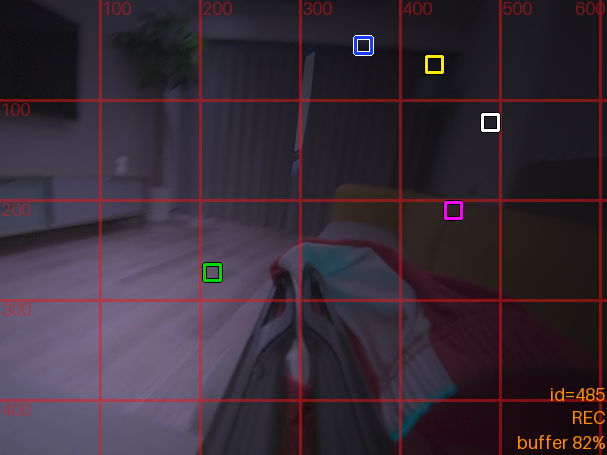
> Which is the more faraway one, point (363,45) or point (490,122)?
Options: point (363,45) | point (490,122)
point (363,45)
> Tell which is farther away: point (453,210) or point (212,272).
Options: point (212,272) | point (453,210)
point (212,272)
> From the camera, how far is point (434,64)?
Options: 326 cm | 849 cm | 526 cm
326 cm
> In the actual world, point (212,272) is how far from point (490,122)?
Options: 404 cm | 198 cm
198 cm
